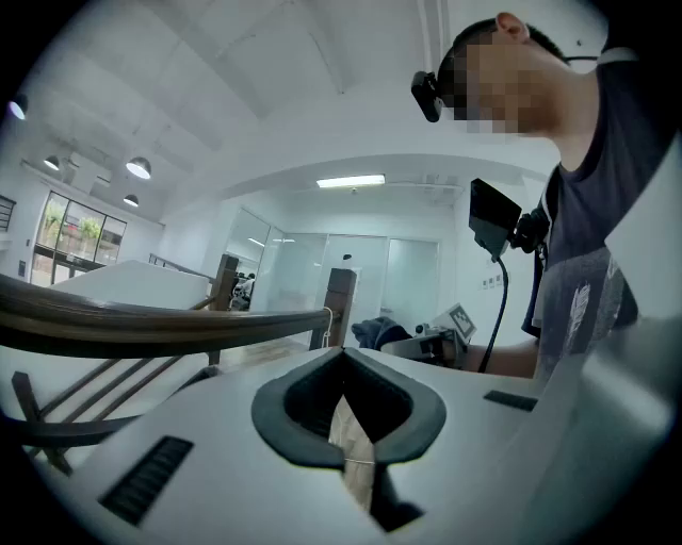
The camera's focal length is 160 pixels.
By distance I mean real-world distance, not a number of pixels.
The vector from the spot at [239, 358] to the spot at [435, 344] has a length of 2.4 metres.
Measured from the camera, the closer of the spot at [239, 358] and the spot at [294, 240] is the spot at [239, 358].
The distance of the spot at [320, 231] from the spot at [206, 274] is about 2.3 metres.
The distance between the lens and the spot at [435, 344] is 0.2 metres.
